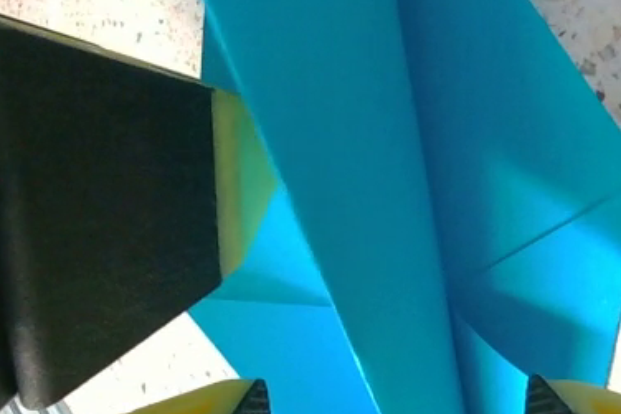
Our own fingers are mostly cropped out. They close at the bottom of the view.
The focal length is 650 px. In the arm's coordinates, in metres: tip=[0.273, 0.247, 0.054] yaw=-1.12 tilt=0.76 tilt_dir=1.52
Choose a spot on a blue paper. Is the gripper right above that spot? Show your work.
Blue paper: pixel (440, 256)
Going straight down, the gripper lands at: (549, 320)
Error right in the image ≈ -0.024 m
Error up in the image ≈ 0.010 m
Image right, in the arm's axes = (cos(yaw), sin(yaw)) = (cos(-1.12), sin(-1.12)) = (0.436, -0.900)
Image up, in the arm's axes = (-sin(yaw), cos(yaw)) = (0.900, 0.436)
Move = error right × image right + error up × image up = -0.024 × (0.436, -0.900) + 0.010 × (0.900, 0.436) = (-0.001, 0.026) m
New position = tip + move = (0.273, 0.247) + (-0.001, 0.026) = (0.272, 0.273) m
Length of the move = √((-0.001)² + 0.026²) = 0.026 m
Lined up (within 0.02 m)? 0.026 ≥ 0.02, so no
